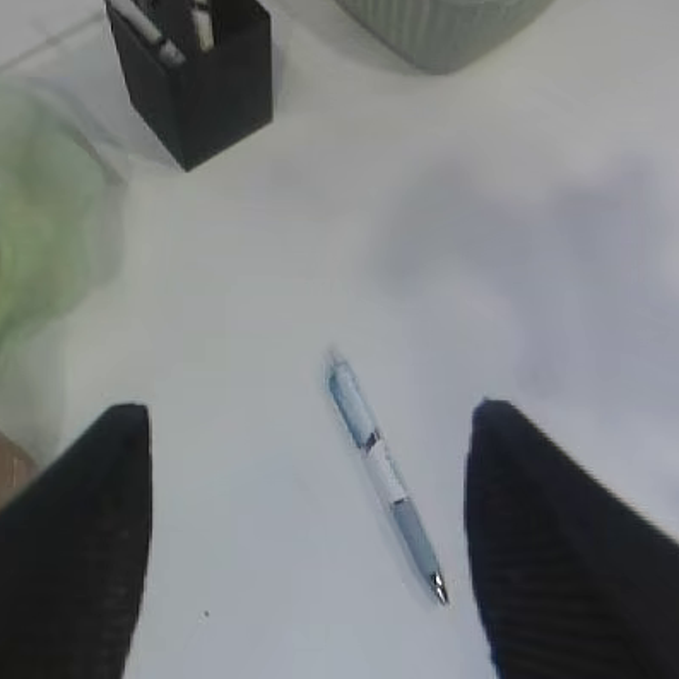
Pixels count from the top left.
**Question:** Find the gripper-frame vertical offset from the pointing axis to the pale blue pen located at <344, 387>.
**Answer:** down by 0.178 m

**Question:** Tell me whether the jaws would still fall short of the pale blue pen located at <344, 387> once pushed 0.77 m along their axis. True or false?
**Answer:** false

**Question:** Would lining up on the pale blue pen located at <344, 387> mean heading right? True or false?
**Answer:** true

